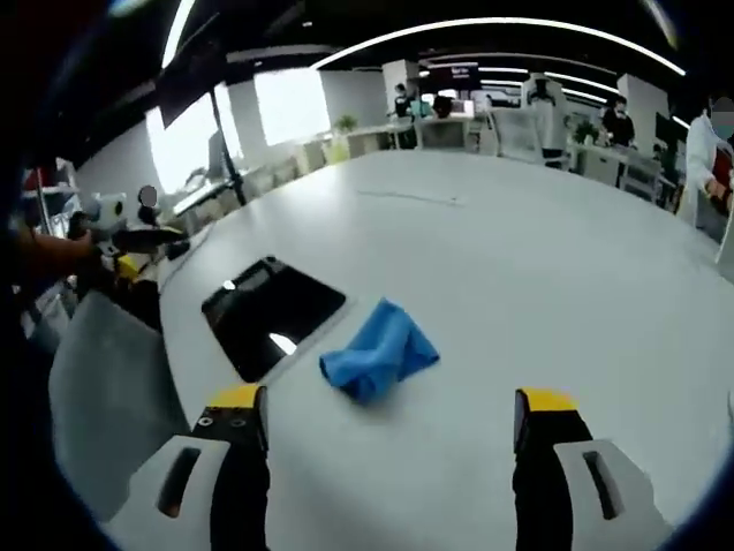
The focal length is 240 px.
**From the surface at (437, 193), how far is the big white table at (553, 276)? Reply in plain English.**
That's roughly 14.3 in.

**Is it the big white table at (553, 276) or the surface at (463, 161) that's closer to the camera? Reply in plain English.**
I'd say the big white table at (553, 276).

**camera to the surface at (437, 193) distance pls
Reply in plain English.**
21.7 in.

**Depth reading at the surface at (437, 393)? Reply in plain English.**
Its depth is about 7.2 in.

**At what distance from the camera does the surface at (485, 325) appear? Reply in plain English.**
Around 9.0 in.

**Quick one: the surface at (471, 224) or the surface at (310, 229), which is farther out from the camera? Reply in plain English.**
The more distant is the surface at (310, 229).

